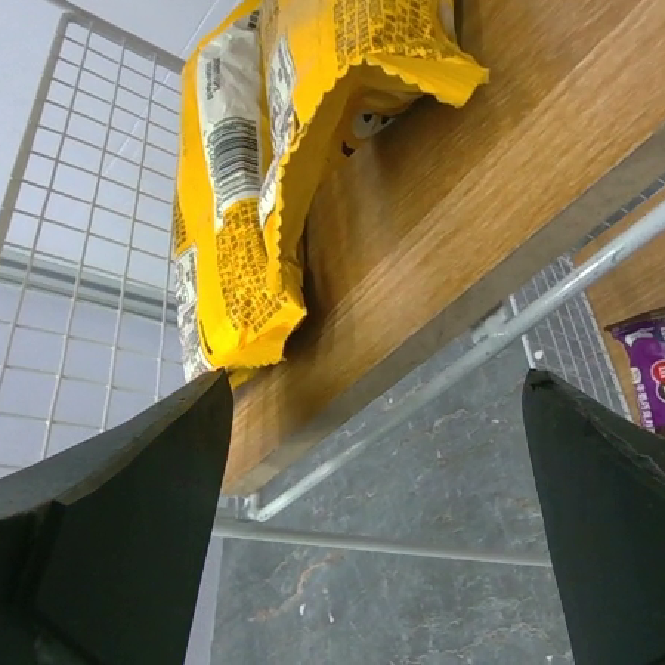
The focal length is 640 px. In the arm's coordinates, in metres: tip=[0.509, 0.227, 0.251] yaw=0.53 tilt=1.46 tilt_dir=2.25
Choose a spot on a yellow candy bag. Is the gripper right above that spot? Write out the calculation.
Yellow candy bag: at (240, 318)
Where the gripper would land: (375, 384)
Gap right in the picture ≈ -0.012 m
Gap up in the picture ≈ 0.013 m
Picture right, in the arm's axes = (cos(yaw), sin(yaw)) = (cos(0.53), sin(0.53)) = (0.863, 0.506)
Picture up, in the arm's axes = (-sin(yaw), cos(yaw)) = (-0.506, 0.863)
Move = gap right × picture right + gap up × picture up = -0.012 × (0.863, 0.506) + 0.013 × (-0.506, 0.863) = (-0.017, 0.005) m
New position = tip + move = (0.509, 0.227) + (-0.017, 0.005) = (0.492, 0.232) m
Distance to move = √((-0.017)² + 0.005²) = 0.018 m
Lined up (within 0.02 m)? 0.018 < 0.02, so yes
